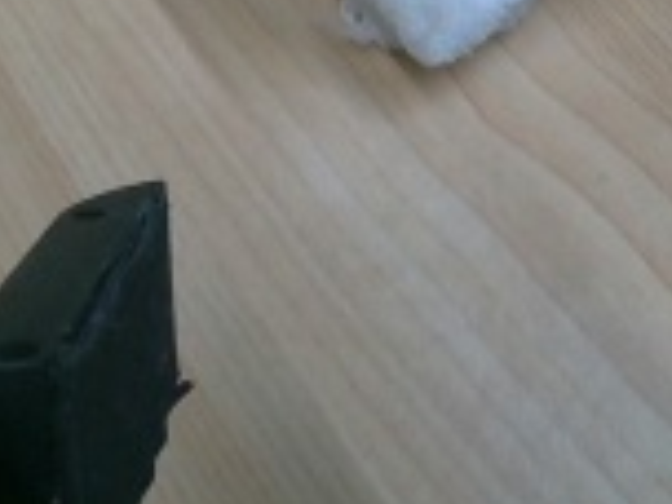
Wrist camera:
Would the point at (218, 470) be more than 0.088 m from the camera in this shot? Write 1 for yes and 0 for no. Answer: 1
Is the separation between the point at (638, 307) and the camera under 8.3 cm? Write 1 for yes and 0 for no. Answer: 0
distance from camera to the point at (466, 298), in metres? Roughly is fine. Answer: 0.16 m.
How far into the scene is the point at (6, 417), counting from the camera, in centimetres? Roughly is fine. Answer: Roughly 7 cm from the viewpoint.
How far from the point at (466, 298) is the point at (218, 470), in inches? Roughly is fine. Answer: Straight line: 2 in.
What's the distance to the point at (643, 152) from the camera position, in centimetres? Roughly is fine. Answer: 18 cm from the camera.
